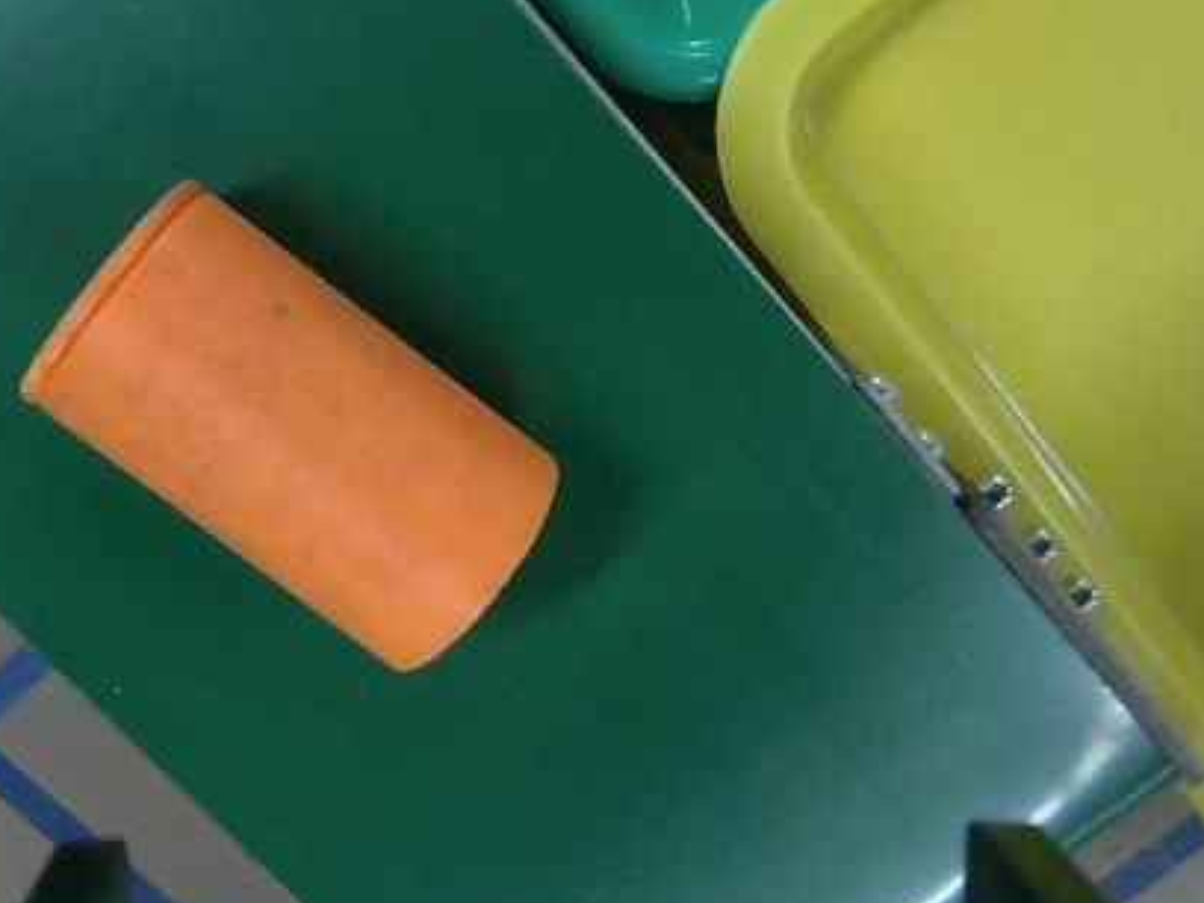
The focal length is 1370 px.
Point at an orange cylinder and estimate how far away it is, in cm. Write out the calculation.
Pixel: (210, 367)
Opposite edges: (96, 278), (502, 583)
Apparent size = sqrt((502 - 96)^2 + (583 - 278)^2) = 508 px
Real size: about 8.2 cm
Distance from the camera = focal length * real size / apparent size = 1370 * 8.2 / 508 = 22.1 cm
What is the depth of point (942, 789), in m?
0.27
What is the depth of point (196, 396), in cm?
21.8
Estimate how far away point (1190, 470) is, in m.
0.32
